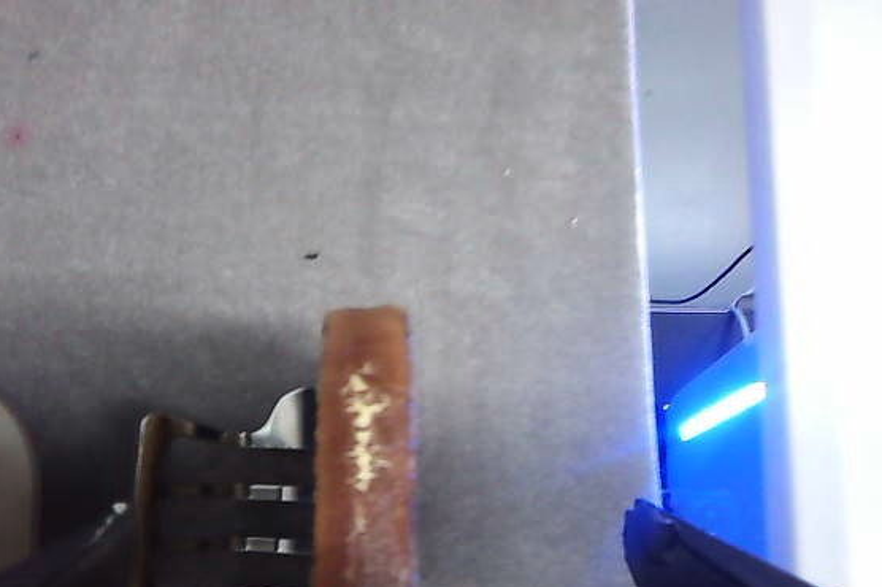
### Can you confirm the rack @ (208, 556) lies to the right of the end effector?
No.

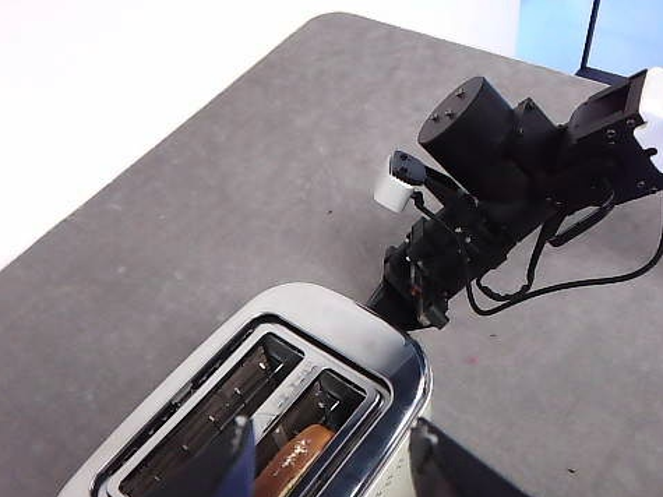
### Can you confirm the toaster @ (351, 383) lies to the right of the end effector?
Yes.

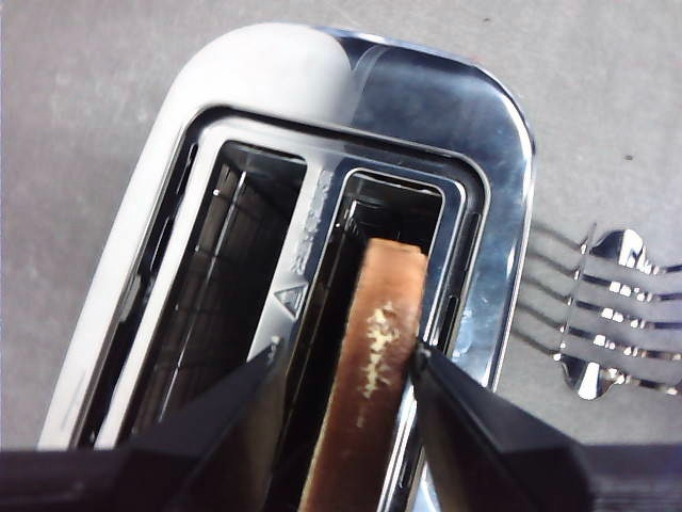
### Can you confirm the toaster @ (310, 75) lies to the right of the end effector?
No.

